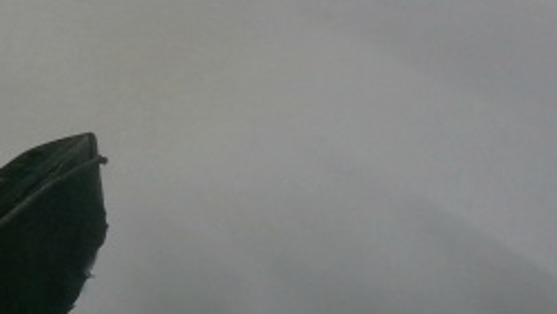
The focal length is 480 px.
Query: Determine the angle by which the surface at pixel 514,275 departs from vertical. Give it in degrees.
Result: 90°
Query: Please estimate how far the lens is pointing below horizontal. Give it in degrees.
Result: 48°
